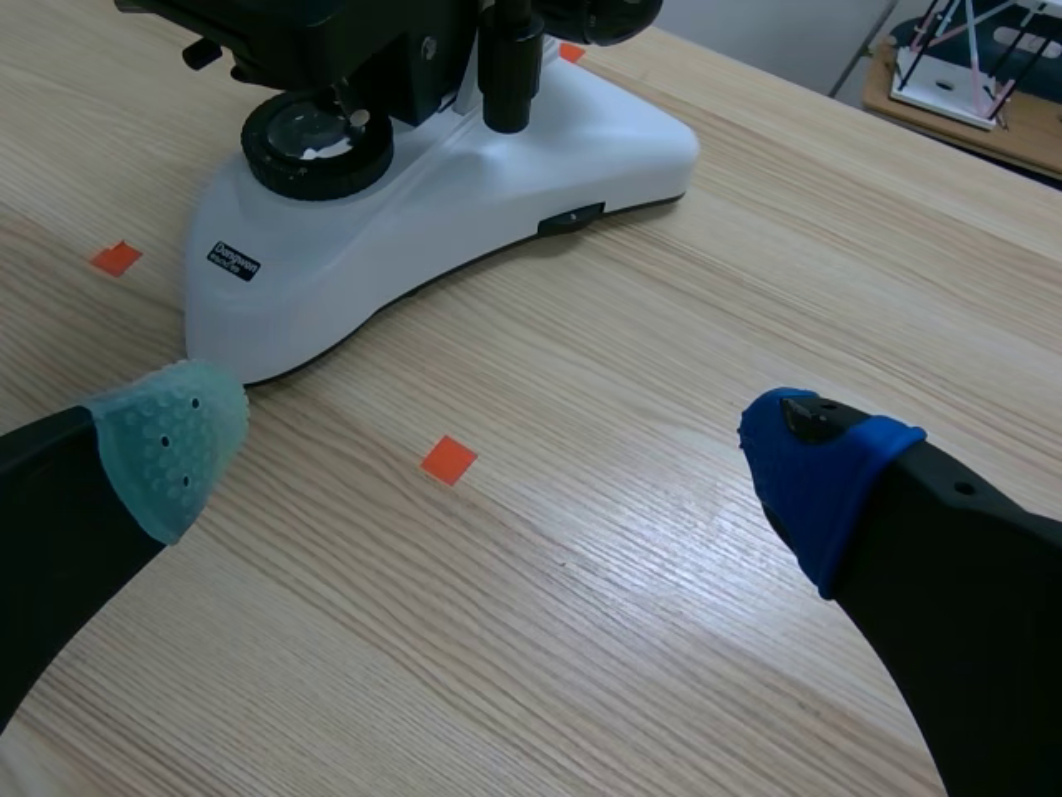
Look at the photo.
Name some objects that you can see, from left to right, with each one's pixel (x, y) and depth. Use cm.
- orange square sticker: [116, 259]; 34.3 cm
- white and black microscope: [404, 145]; 29.9 cm
- orange square sticker: [448, 460]; 30.4 cm

